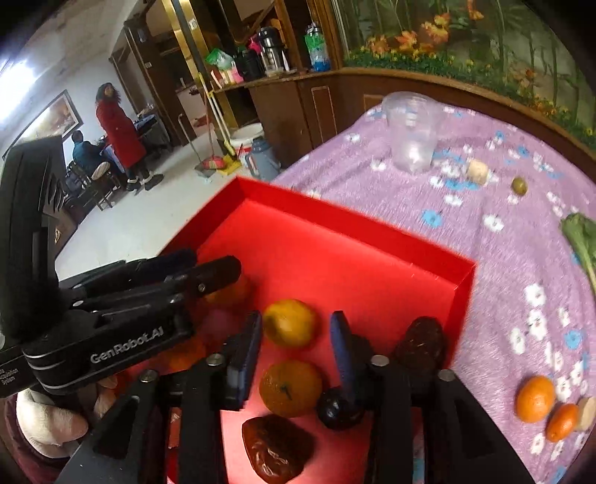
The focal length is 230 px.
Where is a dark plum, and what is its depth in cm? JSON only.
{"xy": [337, 410], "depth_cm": 10.3}
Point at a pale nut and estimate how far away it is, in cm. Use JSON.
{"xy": [478, 170], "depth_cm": 19.7}
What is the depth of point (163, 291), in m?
0.095
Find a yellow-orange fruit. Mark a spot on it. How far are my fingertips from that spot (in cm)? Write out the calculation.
Where the fingertips would meet: at (296, 319), depth ≈ 12.9 cm
Yellow-orange fruit: at (291, 322), depth ≈ 13.9 cm
Ahead = object depth - fingertip depth = 13.9 - 12.9 = 1.0 cm
Right of the fingertips ≈ -0.3 cm
Down from the fingertips ≈ 0.5 cm
Straight-line distance = √(ahead² + right² + down²) = √(1.0² + (-0.3)² + 0.5²) = 1.2 cm
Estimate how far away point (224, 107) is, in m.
1.563
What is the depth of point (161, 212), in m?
1.871
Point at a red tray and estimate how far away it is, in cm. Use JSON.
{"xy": [335, 220], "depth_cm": 18.5}
